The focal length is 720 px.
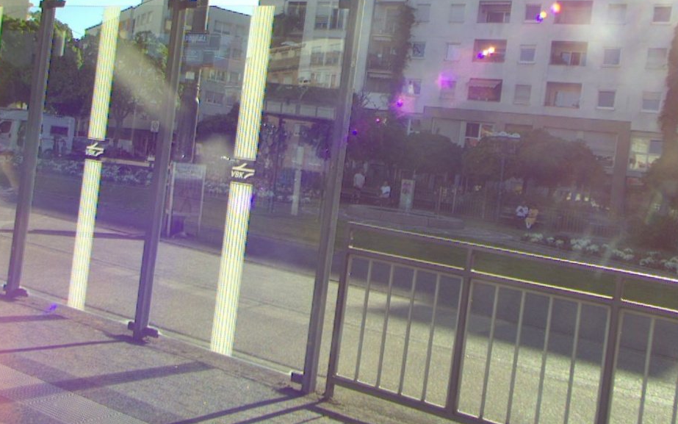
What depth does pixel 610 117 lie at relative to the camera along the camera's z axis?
49.5 metres

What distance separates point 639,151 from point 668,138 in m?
6.58

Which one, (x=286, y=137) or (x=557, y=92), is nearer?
(x=286, y=137)

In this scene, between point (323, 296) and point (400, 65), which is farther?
point (400, 65)

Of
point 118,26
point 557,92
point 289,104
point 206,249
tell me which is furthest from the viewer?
point 557,92

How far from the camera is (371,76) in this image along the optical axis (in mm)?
57363

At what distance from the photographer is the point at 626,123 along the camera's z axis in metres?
49.1

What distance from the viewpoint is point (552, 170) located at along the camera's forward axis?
44757 mm

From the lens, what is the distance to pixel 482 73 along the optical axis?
53.6m

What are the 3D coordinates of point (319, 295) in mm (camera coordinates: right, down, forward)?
(-246, 949, 8646)

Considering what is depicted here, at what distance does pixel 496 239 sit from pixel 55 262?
553 inches

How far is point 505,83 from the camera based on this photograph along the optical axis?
173 ft

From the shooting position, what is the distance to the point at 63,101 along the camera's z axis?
4495 cm

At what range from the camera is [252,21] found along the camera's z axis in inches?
172

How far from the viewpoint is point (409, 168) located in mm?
48791

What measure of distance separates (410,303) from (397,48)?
48.7 m

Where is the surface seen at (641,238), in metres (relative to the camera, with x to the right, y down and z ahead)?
(12.29, 1.01, 30.40)

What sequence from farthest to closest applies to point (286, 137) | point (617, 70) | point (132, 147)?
1. point (132, 147)
2. point (617, 70)
3. point (286, 137)

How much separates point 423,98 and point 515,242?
37.4 meters

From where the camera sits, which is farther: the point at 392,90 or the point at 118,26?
the point at 392,90

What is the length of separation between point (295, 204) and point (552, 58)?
34.4 metres

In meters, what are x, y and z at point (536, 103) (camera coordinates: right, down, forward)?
(13.93, -7.45, 51.77)

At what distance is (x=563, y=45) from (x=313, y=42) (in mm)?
19714
